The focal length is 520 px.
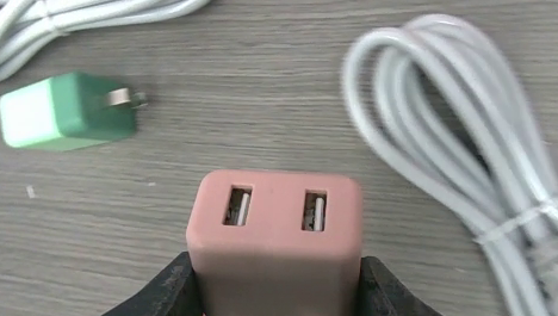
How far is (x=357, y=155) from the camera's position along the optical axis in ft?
0.737

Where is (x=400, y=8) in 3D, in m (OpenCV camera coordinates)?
(0.051, -0.062, 0.222)

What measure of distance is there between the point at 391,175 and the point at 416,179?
0.016m

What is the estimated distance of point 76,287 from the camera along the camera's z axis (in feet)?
0.876

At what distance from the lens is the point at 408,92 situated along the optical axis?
0.210m

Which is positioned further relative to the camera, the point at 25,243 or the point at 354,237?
the point at 25,243

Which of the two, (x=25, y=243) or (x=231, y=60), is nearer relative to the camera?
(x=231, y=60)

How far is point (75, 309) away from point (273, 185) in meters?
0.191

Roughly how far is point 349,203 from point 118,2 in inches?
6.04

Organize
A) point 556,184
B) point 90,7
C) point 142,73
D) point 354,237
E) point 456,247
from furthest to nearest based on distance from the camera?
1. point 142,73
2. point 90,7
3. point 456,247
4. point 556,184
5. point 354,237

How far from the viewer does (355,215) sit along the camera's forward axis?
0.120m

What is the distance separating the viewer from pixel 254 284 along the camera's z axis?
0.123 metres

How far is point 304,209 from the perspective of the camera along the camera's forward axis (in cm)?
12.3

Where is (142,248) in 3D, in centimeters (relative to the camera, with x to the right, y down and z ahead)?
(-6.8, 4.6, 25.6)

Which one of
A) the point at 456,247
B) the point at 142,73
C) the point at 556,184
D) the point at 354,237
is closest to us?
the point at 354,237

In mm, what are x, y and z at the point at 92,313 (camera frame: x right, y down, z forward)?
(-98, 81, 264)

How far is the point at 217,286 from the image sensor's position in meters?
0.126

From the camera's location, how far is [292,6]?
237 mm

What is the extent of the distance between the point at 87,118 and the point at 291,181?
134 millimetres

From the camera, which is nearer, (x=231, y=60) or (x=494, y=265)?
(x=494, y=265)

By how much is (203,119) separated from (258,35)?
4.7cm

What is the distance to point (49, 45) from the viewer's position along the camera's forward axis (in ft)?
0.907
